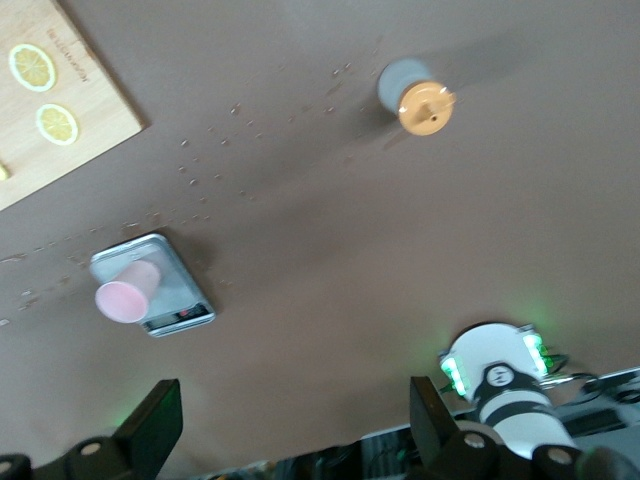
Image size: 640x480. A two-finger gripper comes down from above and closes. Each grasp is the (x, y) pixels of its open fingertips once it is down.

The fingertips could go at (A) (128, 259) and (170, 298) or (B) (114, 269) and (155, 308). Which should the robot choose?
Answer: B

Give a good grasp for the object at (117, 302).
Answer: [[105, 276], [154, 310]]

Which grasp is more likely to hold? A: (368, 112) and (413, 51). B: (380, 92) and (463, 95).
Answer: B

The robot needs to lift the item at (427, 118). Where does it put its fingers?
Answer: [[394, 128], [447, 77]]

